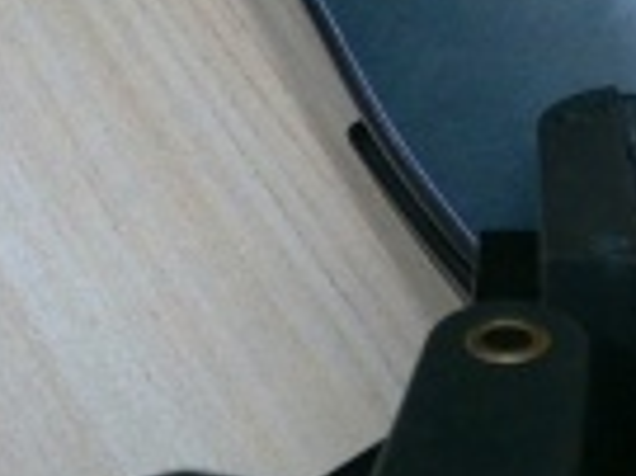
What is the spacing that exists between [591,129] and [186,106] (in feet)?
0.20

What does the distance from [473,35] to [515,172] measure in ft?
0.09

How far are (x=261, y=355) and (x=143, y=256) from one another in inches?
0.76

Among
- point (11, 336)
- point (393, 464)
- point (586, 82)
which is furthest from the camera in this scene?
point (11, 336)

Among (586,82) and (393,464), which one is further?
(586,82)

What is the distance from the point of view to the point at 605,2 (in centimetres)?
10.3

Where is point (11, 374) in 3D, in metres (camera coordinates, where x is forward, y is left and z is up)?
(0.132, 0.035, -0.016)

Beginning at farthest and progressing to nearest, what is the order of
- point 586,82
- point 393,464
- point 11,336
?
point 11,336
point 586,82
point 393,464

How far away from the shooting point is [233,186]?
0.13m

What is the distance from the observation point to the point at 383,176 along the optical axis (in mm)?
123

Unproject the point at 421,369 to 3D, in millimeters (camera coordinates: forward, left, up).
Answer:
(70, -7, -9)

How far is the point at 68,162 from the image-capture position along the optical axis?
0.14m

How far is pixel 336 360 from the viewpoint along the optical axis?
0.412 ft

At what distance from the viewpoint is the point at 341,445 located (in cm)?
12.4

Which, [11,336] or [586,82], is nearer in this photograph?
[586,82]

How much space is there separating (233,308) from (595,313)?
62 millimetres

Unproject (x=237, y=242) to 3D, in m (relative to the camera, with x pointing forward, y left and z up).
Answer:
(0.131, 0.009, 0.000)

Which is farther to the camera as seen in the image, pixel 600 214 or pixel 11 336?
pixel 11 336

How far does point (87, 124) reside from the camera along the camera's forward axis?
0.14 metres

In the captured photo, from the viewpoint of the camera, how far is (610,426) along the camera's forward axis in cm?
7.7

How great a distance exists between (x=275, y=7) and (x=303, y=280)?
0.120 ft

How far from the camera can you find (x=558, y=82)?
0.10m

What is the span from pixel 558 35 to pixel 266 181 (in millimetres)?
44
